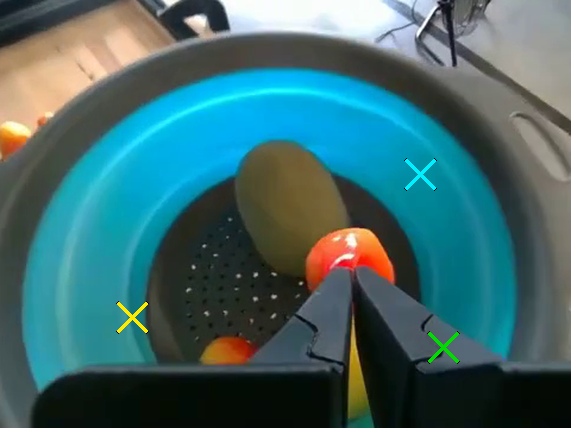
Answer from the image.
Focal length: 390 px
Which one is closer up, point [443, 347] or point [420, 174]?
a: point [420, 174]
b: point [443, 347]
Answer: b
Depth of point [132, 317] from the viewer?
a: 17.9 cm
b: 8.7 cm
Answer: a
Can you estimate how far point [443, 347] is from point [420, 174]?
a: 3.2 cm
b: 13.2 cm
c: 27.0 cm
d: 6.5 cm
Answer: b
